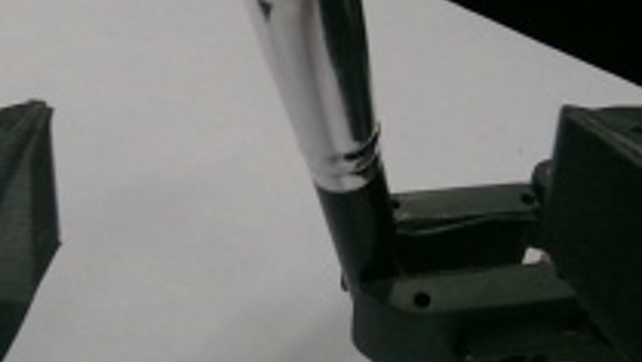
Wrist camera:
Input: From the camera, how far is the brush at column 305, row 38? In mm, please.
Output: 84 mm
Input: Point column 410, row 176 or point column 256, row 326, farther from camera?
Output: point column 410, row 176
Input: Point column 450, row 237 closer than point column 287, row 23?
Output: no
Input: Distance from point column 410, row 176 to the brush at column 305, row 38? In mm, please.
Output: 216 mm
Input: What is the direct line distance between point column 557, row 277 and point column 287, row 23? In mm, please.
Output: 75 mm
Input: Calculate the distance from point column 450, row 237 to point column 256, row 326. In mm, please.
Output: 89 mm
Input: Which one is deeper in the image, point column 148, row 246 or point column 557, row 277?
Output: point column 148, row 246
